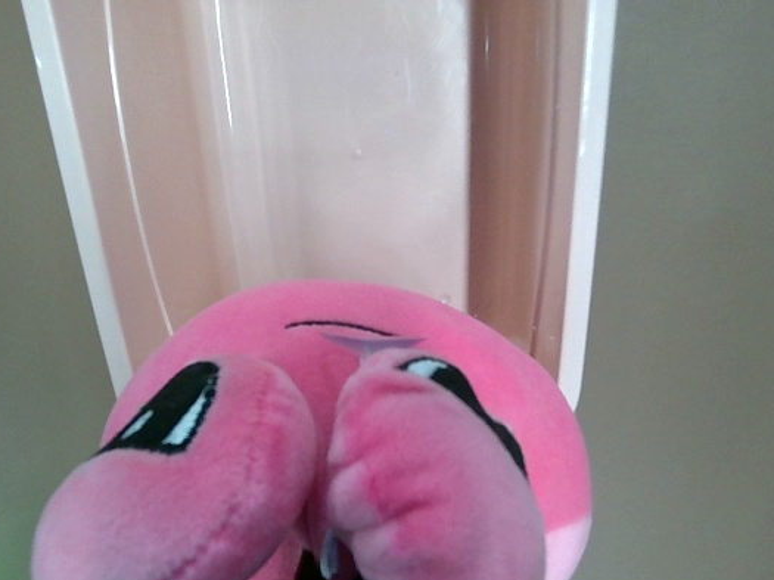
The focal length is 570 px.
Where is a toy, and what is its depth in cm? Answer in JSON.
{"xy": [357, 424], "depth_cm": 10.2}
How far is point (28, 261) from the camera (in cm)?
40.8
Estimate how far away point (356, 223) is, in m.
0.397
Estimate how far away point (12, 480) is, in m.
0.479
